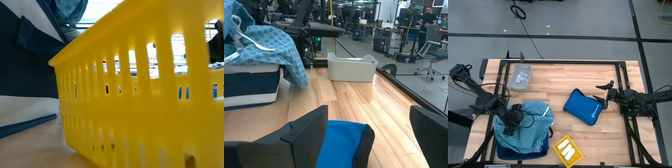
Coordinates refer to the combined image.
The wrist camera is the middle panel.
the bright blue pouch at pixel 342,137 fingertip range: 5.4 in
